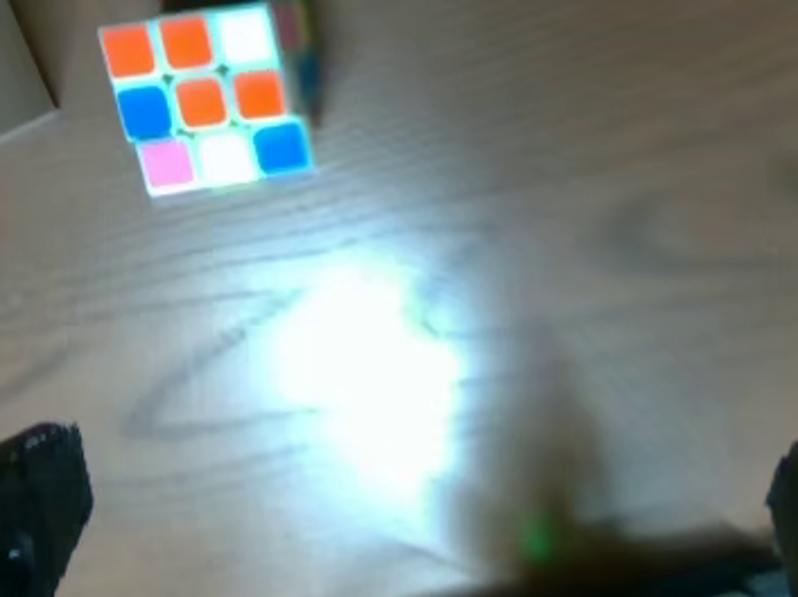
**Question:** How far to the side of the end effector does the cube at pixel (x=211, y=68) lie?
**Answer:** Maybe 6.7 cm to the left.

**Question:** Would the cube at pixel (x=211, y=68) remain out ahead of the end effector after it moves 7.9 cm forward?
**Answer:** Yes.

